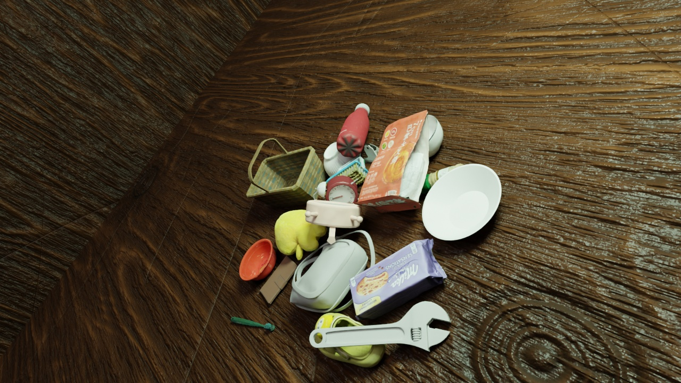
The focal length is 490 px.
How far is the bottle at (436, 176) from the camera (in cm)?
107.2
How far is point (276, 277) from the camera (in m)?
1.286
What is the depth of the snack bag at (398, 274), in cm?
98.1
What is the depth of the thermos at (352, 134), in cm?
138.3
